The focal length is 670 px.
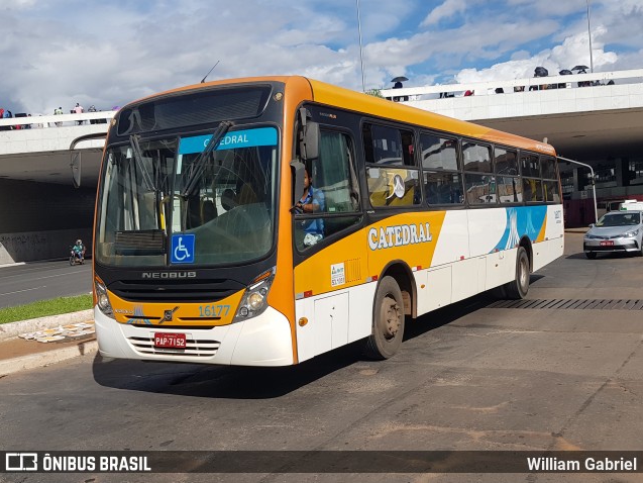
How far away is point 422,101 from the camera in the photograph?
101ft

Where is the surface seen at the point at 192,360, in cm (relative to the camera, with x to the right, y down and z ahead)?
(-124, 114, 647)

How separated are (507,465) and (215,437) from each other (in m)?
2.35

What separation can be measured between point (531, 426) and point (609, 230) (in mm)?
19078

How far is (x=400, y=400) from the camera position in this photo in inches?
251

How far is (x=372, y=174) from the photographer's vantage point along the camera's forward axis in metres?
8.07

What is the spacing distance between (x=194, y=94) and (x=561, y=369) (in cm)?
495

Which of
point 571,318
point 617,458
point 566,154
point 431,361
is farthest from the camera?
point 566,154

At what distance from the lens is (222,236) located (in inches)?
253

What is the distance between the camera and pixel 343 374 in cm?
763

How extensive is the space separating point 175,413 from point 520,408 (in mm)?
3178

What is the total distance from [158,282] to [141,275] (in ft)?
0.73

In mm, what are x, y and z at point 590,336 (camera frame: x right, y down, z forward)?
(3662, 1301, 9190)

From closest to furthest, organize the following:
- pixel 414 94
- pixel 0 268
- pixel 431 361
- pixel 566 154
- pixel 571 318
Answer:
pixel 431 361, pixel 571 318, pixel 414 94, pixel 0 268, pixel 566 154

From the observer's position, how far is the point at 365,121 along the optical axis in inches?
317

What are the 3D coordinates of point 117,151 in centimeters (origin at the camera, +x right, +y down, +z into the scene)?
(-220, -98, 728)

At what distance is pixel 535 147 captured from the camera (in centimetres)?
1499

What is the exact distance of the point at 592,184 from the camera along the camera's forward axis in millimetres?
29071

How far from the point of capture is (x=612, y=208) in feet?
151

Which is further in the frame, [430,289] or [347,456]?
[430,289]

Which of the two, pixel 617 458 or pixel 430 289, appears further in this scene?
pixel 430 289

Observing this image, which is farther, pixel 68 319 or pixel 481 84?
pixel 481 84

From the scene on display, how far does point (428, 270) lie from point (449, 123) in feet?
8.75
